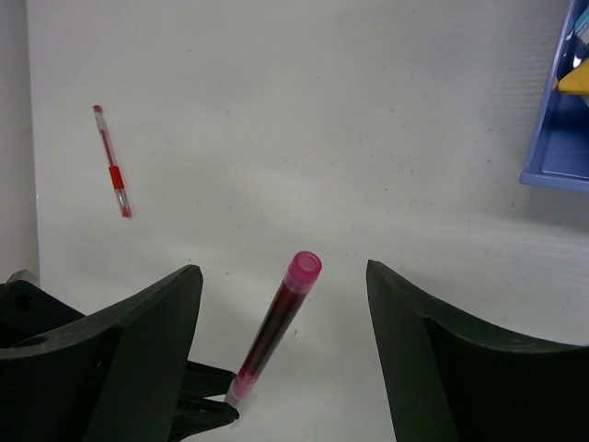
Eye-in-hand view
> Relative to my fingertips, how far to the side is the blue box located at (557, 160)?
Something like 14 centimeters to the right.
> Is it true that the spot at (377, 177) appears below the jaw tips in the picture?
No.
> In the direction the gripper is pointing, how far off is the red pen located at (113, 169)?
Approximately 25 centimeters.
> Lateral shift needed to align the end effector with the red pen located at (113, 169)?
Estimate: 21 centimeters to the left.
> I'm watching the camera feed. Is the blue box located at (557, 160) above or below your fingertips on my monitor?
In the picture, the blue box located at (557, 160) is above the fingertips.
